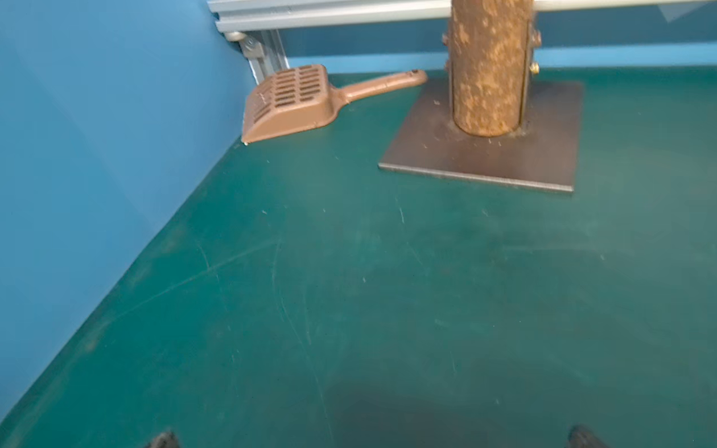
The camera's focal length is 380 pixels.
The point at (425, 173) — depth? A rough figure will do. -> About 29cm from the camera.
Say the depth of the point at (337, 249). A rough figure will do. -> Roughly 26cm.
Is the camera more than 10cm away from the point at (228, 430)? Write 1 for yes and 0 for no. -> 1
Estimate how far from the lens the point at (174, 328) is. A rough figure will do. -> 24cm from the camera.
